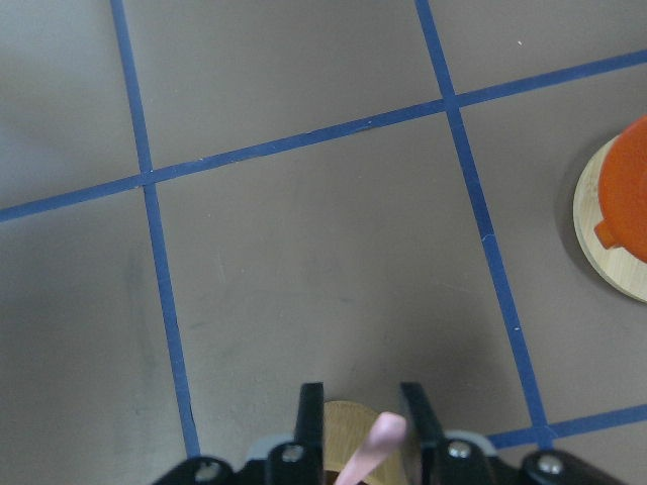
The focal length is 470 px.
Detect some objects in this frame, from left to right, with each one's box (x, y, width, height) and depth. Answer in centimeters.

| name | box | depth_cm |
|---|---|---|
| round wooden board | [573, 138, 74, 165] | 30.6 |
| orange bowl | [594, 115, 53, 148] | 19.4 |

